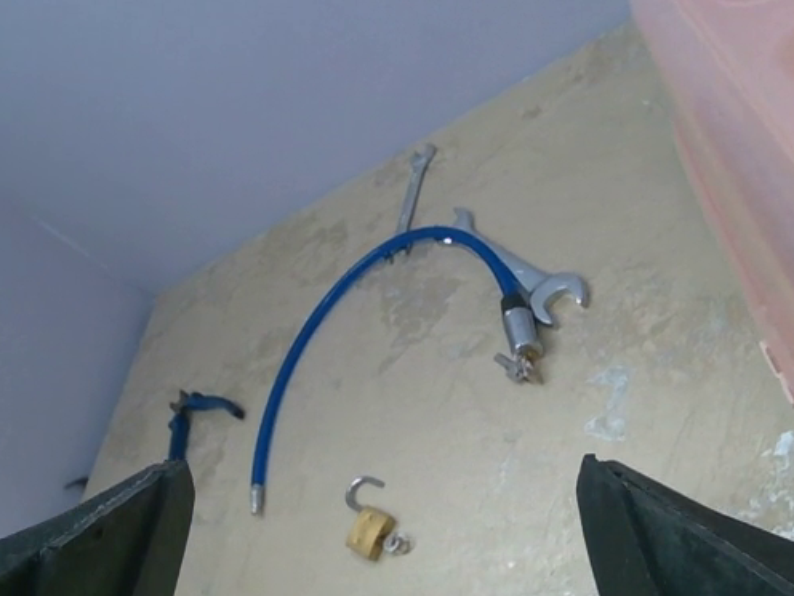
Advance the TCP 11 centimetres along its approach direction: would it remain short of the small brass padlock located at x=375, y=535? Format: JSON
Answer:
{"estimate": true}
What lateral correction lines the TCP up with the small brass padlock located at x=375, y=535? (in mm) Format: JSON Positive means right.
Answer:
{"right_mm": -13}
